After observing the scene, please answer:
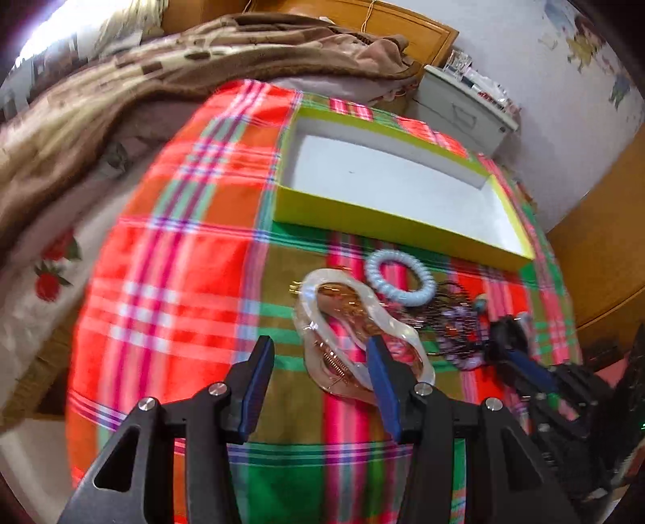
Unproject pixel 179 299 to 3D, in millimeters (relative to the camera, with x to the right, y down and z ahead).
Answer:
(-86, 14, 135)

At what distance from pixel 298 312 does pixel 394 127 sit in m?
0.308

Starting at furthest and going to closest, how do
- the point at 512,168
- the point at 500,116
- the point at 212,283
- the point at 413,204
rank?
the point at 512,168, the point at 500,116, the point at 413,204, the point at 212,283

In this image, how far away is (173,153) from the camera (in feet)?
0.638

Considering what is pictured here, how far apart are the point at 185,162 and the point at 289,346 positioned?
19.0cm

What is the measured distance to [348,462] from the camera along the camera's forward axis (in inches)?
4.50

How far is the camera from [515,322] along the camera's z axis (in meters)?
0.160

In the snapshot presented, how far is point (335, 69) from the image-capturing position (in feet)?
1.456

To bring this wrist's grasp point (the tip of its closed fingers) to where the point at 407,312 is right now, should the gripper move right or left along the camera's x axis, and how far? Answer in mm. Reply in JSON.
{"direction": "right", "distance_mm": 63}

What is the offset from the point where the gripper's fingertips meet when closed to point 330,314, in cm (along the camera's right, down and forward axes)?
(0.7, -1.2, 2.2)

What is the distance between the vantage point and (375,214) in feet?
0.562

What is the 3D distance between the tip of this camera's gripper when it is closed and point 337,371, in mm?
21

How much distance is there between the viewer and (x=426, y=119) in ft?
2.471

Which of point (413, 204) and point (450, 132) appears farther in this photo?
point (450, 132)

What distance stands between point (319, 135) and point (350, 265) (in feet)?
0.566

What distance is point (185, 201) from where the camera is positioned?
17.0 centimetres

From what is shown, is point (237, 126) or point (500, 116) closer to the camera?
point (237, 126)

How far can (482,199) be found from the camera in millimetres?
281

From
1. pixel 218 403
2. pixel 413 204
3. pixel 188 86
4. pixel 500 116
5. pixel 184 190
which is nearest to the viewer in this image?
pixel 218 403

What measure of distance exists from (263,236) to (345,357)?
99 millimetres

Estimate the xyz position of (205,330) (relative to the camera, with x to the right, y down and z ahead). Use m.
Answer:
(-0.066, 0.031, 0.132)

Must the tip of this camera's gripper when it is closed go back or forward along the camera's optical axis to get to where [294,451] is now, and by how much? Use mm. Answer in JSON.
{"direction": "back", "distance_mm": 19}

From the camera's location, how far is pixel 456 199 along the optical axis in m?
0.257

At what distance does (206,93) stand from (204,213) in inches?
13.21

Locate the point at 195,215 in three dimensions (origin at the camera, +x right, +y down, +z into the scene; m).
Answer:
(-0.093, -0.046, 0.166)

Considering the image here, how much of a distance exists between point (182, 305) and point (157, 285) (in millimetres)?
24

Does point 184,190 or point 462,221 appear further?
point 462,221
